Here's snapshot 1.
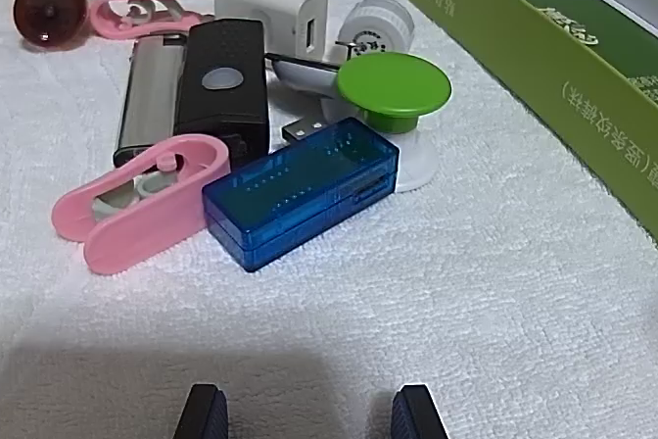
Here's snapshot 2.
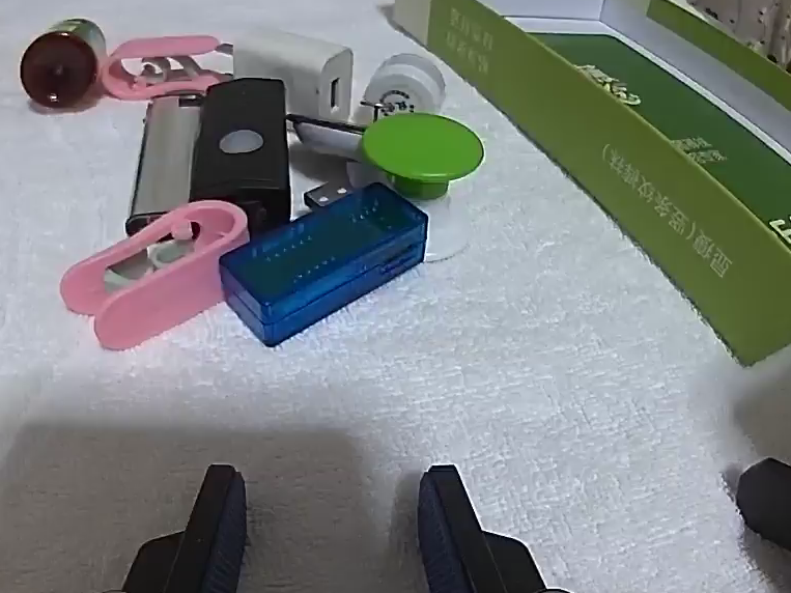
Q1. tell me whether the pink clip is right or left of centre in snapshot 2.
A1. left

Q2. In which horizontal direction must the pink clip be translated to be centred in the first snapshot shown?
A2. right

